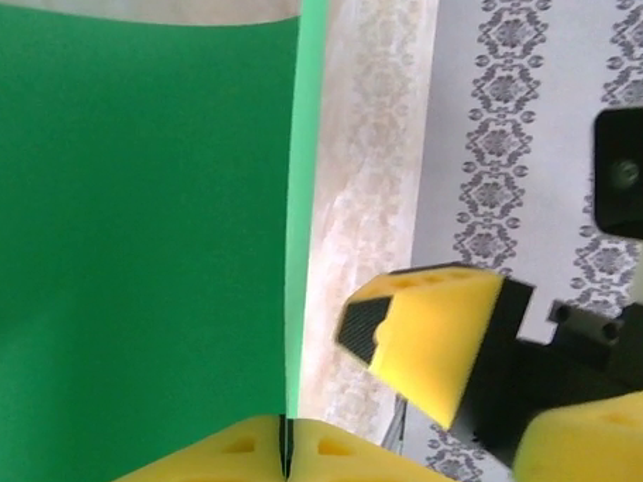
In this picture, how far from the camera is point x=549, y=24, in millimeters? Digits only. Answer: 596
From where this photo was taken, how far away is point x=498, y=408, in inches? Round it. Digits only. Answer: 8
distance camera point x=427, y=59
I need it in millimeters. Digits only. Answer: 539
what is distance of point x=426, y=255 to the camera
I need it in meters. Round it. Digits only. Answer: 0.67
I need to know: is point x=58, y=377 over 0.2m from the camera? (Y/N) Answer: N.
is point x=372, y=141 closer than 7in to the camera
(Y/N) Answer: N.
